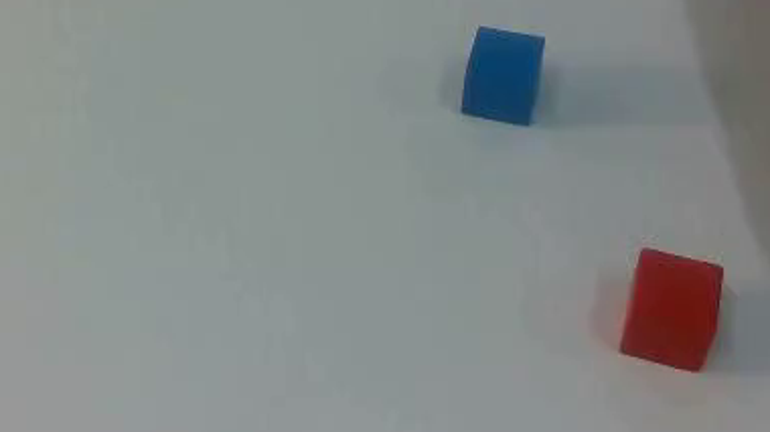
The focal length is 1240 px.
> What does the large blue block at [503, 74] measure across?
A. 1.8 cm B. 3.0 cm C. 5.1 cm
B
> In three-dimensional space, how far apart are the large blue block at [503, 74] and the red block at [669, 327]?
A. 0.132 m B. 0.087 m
A
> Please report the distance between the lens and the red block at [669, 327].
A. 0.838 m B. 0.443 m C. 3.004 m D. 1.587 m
B
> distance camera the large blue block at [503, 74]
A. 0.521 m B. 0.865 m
A
